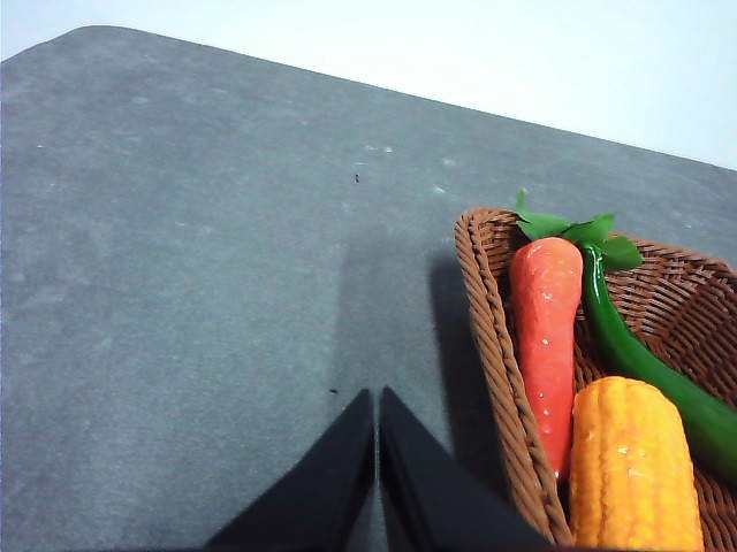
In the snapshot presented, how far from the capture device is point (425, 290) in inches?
14.21

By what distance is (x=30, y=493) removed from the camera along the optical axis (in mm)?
197

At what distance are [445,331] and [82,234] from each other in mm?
232

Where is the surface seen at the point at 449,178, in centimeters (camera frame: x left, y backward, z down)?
(-6.7, -52.3, -9.7)

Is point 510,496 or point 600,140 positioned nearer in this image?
point 510,496

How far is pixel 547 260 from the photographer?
294 mm

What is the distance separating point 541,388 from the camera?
0.824 feet

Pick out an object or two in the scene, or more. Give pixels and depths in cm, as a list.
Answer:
- long green pepper (638,368): 29.1 cm
- corn cob (636,465): 20.2 cm
- orange carrot (546,328): 27.4 cm

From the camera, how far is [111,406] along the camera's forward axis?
0.769 feet

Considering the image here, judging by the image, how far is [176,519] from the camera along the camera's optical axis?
20.2 cm

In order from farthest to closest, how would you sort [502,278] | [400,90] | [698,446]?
1. [400,90]
2. [502,278]
3. [698,446]

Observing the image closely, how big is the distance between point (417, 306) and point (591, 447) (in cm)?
15.2

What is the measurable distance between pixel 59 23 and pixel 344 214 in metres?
0.51

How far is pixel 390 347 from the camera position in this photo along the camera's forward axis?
307 mm

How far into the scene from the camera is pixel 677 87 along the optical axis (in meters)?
0.72

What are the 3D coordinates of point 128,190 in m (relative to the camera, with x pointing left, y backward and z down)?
(0.181, -0.373, -0.060)

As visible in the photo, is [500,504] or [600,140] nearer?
[500,504]

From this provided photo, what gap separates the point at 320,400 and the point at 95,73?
0.45 m
